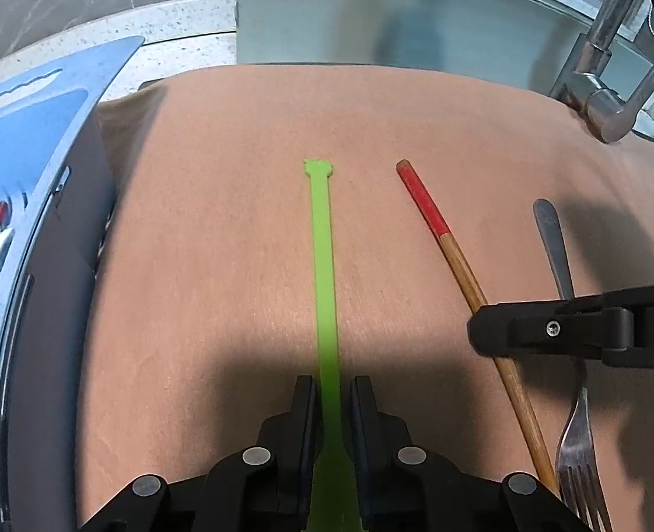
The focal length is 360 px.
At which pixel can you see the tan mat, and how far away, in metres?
(224, 233), 0.154 metres

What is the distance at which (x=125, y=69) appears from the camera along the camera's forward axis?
0.922 feet

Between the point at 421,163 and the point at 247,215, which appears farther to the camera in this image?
the point at 421,163

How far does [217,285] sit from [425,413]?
0.311 ft

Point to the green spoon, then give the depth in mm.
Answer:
(324, 280), 143 mm

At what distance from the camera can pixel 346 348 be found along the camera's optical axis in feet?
0.428

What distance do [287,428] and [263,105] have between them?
185 millimetres

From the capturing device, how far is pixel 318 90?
0.703 ft

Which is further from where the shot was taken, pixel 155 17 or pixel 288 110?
pixel 155 17

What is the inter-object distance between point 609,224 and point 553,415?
0.140 metres

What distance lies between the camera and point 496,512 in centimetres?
5.6

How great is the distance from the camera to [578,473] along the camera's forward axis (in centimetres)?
10.4

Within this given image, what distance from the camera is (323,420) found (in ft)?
0.375

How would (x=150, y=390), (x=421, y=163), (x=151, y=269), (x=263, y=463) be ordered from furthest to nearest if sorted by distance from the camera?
(x=421, y=163)
(x=151, y=269)
(x=150, y=390)
(x=263, y=463)

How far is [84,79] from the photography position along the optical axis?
13.7 centimetres

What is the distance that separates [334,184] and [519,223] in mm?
98

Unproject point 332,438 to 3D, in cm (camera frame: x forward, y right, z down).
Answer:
(11.1, 0.2, 5.8)

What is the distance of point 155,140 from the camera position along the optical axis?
0.188 m

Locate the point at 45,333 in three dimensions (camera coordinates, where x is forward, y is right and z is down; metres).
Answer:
(0.101, -0.104, 0.022)
